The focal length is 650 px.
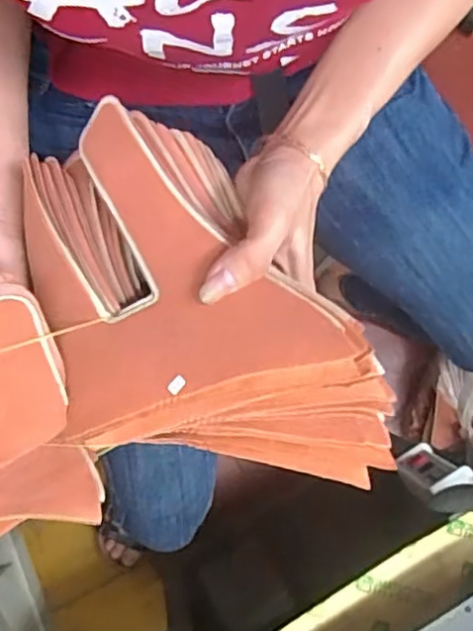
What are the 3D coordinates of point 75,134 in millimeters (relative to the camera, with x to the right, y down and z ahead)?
(-124, -140, 494)

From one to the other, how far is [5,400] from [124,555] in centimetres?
77.2

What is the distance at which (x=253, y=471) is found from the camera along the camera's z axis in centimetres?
95.6

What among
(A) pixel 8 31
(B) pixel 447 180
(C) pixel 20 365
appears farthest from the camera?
(B) pixel 447 180

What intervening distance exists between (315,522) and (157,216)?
64.2cm

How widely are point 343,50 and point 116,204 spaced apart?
16.2cm

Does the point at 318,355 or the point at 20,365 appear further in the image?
the point at 20,365

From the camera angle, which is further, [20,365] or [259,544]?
[259,544]

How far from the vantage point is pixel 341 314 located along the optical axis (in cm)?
31.6

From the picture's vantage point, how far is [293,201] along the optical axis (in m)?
0.343

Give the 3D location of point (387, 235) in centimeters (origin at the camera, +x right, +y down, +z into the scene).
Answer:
(12.9, -6.9, 56.7)

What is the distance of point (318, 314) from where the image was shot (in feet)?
1.017

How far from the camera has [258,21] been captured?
333 millimetres

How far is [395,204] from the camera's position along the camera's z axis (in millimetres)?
545

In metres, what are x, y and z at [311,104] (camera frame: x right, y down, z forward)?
(0.043, -0.123, 0.381)

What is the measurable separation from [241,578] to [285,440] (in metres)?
0.614

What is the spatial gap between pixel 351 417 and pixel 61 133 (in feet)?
1.047

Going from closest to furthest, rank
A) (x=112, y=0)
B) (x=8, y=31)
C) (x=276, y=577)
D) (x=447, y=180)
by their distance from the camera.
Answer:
(x=112, y=0), (x=8, y=31), (x=447, y=180), (x=276, y=577)

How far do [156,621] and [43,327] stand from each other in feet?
2.772

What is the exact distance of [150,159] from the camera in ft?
1.173

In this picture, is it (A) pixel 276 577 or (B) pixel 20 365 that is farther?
(A) pixel 276 577

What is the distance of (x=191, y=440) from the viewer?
1.088ft

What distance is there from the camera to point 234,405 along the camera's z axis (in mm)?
313
